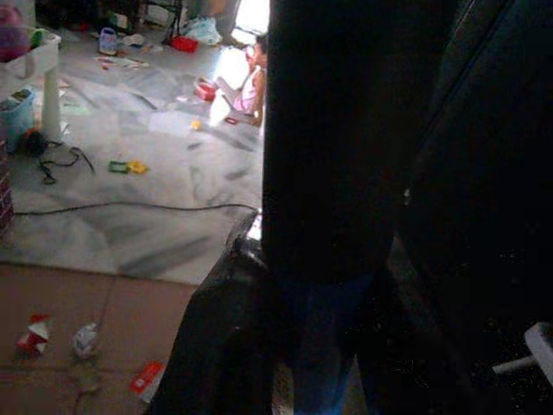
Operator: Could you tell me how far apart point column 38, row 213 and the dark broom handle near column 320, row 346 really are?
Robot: approximately 1205 mm
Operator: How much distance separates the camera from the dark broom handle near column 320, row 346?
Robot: approximately 72 mm
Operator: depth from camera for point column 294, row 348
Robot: approximately 73 mm
